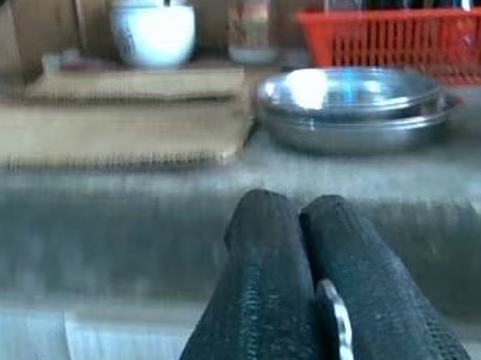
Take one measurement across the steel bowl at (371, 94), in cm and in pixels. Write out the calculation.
Physical size ≈ 13.6 cm
Endpoints: (258, 94), (442, 94)
Size in the image = 442 − 258 = 184 px
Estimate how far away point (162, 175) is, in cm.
37.1
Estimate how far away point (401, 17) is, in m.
0.59
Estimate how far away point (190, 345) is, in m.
0.07
